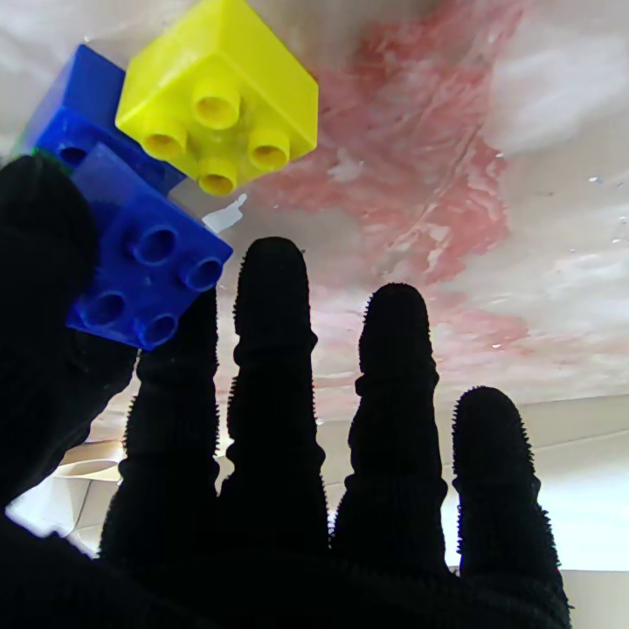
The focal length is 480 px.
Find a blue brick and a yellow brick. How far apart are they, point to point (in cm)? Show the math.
Blue brick: pixel (164, 256), depth ~ 9.9 cm
Yellow brick: pixel (218, 99), depth ~ 9.4 cm
Gap across the image ~ 3.2 cm
Depth gap = 9.9 - 9.4 = 0.5 cm
Total distance = sqrt(gap across the image**2 + depth gap**2) = sqrt(3.2**2 + 0.5**2) = 3.2 cm
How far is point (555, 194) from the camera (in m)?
0.157
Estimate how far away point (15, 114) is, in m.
0.131
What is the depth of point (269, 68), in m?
0.097
